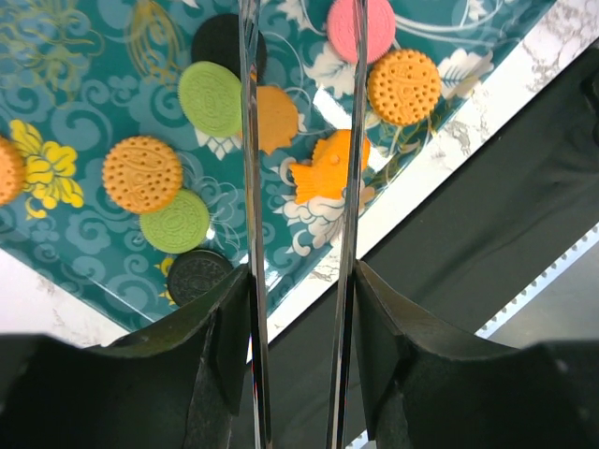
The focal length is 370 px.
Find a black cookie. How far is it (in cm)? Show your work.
Pixel: (198, 268)
Opposite edges: (169, 293), (217, 253)
Apparent size = sqrt((217 - 169)^2 + (293 - 253)^2) = 62 px
Actual size ≈ 4.2 cm
Depth = focal length * actual size / apparent size = 370 * 4.2 / 62 = 25.1 cm
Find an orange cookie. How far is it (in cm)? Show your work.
Pixel: (142, 175)
Opposite edges: (114, 147), (170, 202)
Apparent size = sqrt((170 - 114)^2 + (202 - 147)^2) = 78 px
Actual size ≈ 4.8 cm
Depth = focal length * actual size / apparent size = 370 * 4.8 / 78 = 22.8 cm
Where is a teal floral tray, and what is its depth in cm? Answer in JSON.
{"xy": [90, 69], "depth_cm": 22.2}
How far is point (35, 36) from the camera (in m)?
0.215
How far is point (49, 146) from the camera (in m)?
0.229
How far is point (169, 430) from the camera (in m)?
0.063
